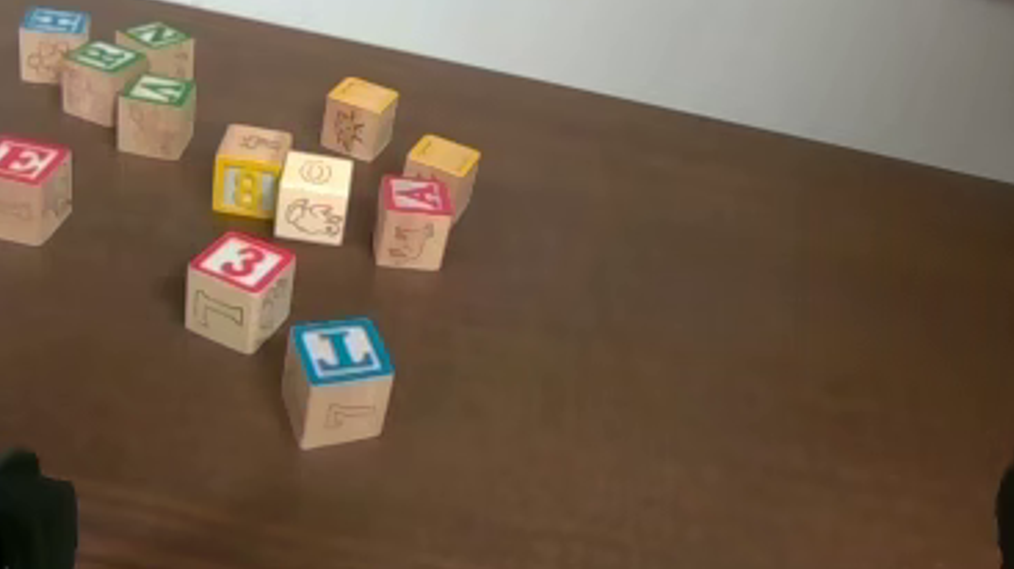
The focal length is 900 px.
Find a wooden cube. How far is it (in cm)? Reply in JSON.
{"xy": [17, 175], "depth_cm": 35.3}
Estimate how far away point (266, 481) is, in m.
0.294
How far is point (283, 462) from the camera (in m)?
0.303
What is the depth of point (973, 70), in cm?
61.9
